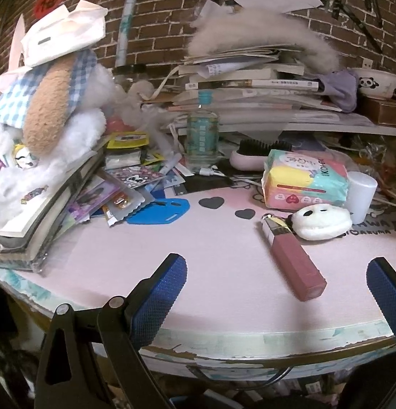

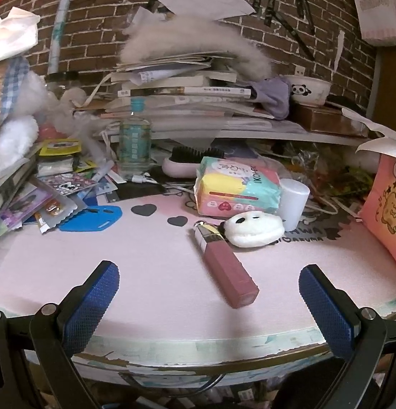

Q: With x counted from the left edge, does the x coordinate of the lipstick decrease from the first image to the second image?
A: Yes.
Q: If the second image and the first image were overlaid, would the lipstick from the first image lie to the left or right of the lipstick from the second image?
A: Right.
